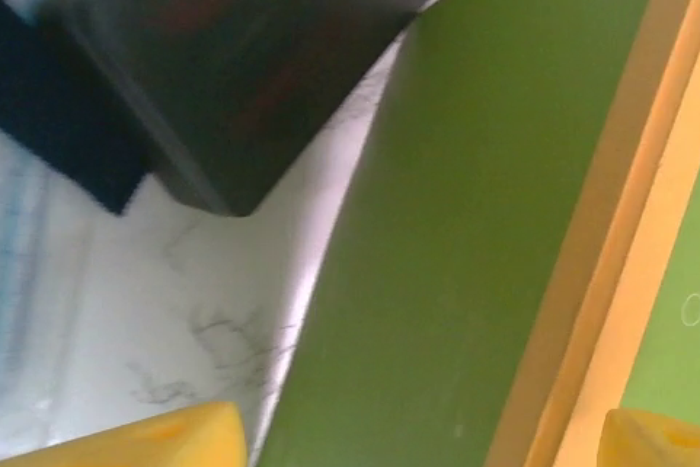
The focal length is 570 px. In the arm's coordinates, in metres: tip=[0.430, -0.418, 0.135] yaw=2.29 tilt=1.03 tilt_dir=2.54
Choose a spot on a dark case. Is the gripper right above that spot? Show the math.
Dark case: pixel (258, 44)
Going straight down, the gripper lands at: (67, 298)
Gap right in the image ~ 0.046 m
Gap up in the image ~ 0.068 m
Image right, in the arm's axes = (cos(yaw), sin(yaw)) = (cos(2.29), sin(2.29)) = (-0.659, 0.752)
Image up, in the arm's axes = (-sin(yaw), cos(yaw)) = (-0.752, -0.659)
Move = gap right * image right + gap up * image up = 0.046 * (-0.659, 0.752) + 0.068 * (-0.752, -0.659) = (-0.081, -0.010) m
New position = tip + move = (0.430, -0.418) + (-0.081, -0.010) = (0.349, -0.428) m
Distance to move = sqrt((-0.081)**2 + (-0.010)**2) = 0.082 m
Lined up (within 0.02 m)? 0.082 >= 0.02, so no
